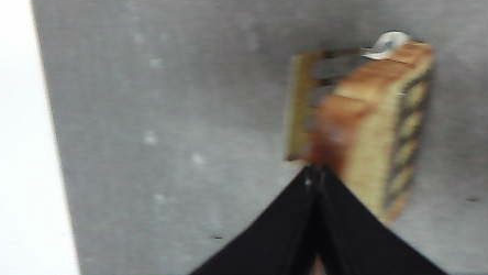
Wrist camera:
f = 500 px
my fingertips and the rack at (x=308, y=105), less than 50 cm apart?
yes
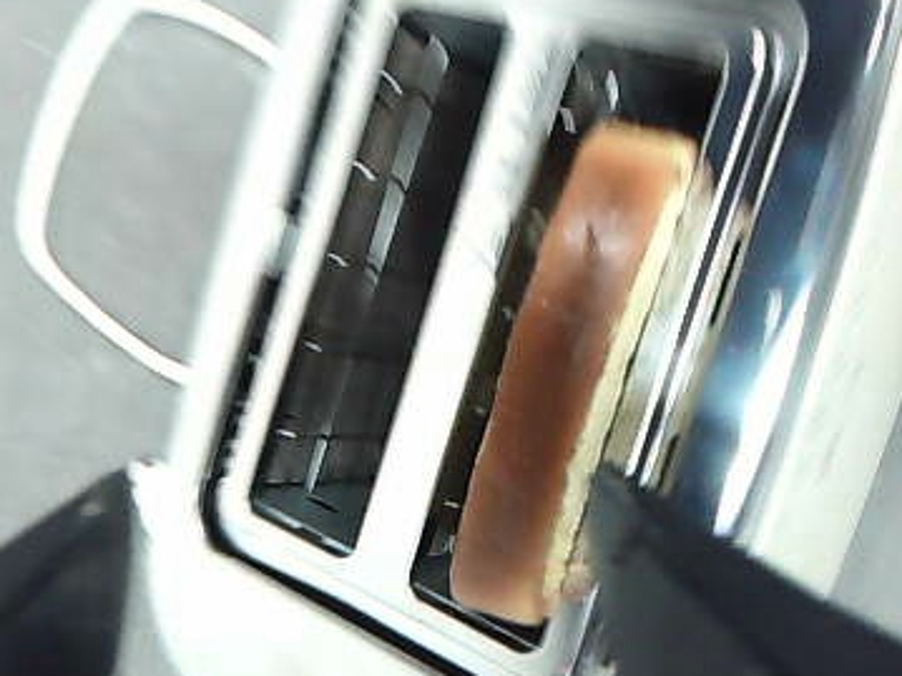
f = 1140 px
my fingertips and the toaster, less than 40 cm apart?
yes
